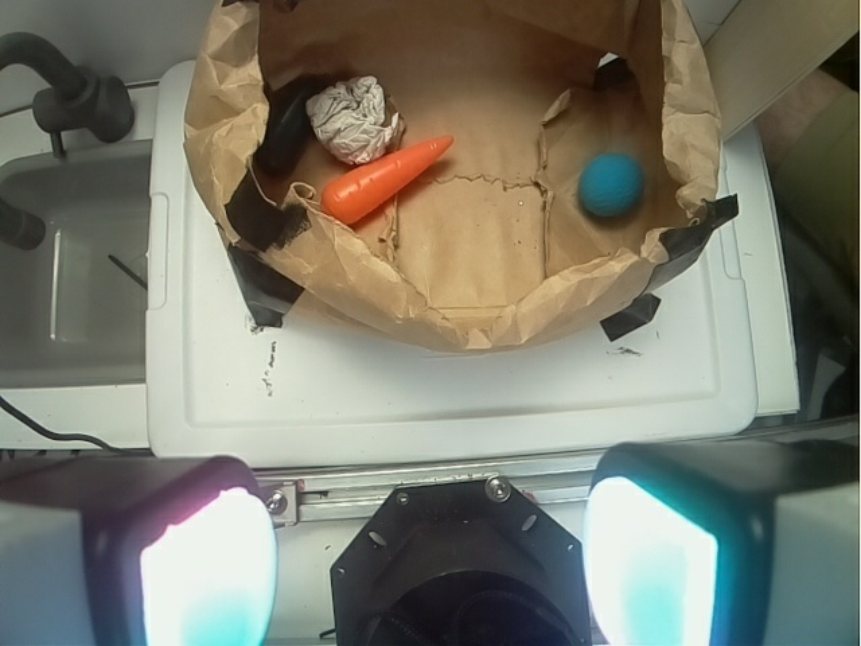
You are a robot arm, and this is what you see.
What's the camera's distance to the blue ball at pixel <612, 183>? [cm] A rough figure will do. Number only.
27

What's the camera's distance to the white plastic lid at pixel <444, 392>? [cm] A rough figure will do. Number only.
29

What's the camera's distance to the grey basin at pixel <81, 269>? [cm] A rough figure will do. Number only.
32

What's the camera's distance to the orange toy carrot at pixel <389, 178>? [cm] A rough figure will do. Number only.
29

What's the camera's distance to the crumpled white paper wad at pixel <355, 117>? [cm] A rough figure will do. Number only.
28

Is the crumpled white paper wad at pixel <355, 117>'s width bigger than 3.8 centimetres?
Yep.

